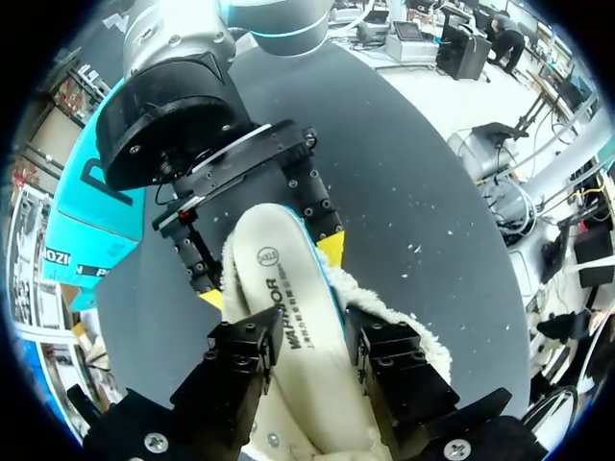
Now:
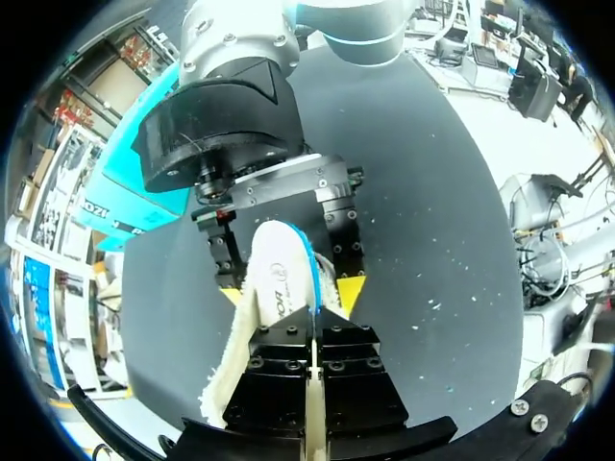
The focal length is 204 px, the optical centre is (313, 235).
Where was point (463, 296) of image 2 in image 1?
[440, 233]
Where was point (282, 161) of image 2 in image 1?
[236, 139]
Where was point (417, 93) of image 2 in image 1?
[348, 71]
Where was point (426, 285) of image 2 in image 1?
[400, 232]
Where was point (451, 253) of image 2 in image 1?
[414, 197]
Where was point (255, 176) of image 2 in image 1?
[212, 159]
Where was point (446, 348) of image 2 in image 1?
[441, 286]
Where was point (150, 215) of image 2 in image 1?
[111, 248]
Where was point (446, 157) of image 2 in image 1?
[386, 119]
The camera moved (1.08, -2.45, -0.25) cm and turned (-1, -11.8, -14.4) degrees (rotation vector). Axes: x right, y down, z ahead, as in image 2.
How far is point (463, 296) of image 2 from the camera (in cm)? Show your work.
In image 1: (440, 233)
Lens distortion: too large to triangulate
Depth ~ 13.4 cm
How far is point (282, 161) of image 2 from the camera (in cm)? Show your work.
In image 1: (236, 139)
Lens distortion: too large to triangulate
Depth ~ 11.1 cm
